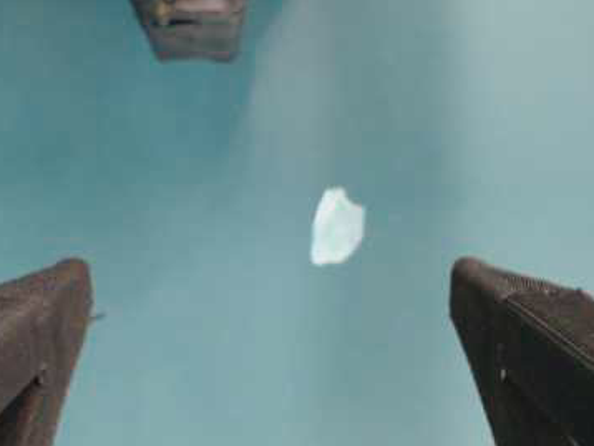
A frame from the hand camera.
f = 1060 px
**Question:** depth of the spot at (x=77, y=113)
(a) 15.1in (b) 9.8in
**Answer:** (b)

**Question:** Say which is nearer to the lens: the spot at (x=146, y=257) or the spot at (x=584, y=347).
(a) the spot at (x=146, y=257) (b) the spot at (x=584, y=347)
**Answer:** (b)

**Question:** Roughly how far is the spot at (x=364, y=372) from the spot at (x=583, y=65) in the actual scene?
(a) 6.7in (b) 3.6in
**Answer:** (b)

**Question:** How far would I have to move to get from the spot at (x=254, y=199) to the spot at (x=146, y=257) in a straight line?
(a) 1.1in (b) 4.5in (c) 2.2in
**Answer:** (a)

